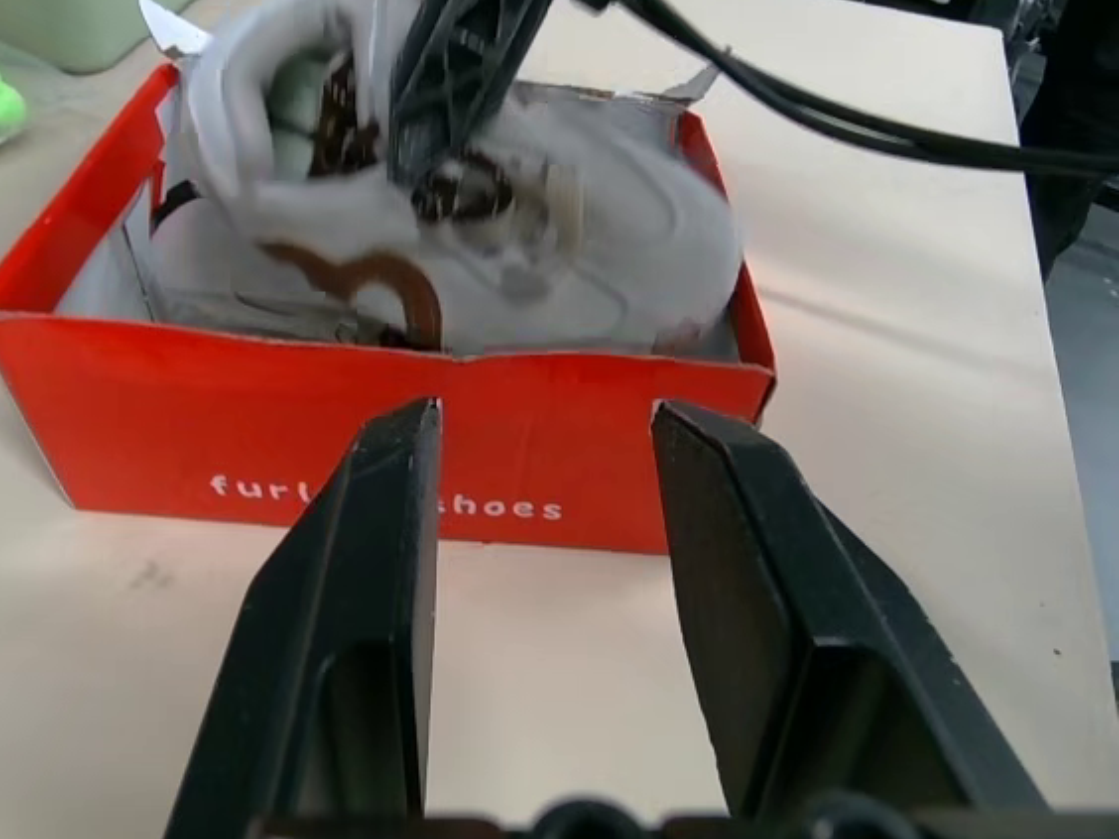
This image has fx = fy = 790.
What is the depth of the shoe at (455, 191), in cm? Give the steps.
Actual size ≈ 14.8 cm
Edge pixels: (207, 42), (697, 337)
Apparent size = √((697 - 207)² + (337 - 42)²) = 572 px
Depth = focal length × actual size / apparent size = 790 × 14.8 / 572 = 20.4 cm
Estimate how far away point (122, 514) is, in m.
0.242
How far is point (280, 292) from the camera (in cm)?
24.9
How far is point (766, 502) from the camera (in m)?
0.072
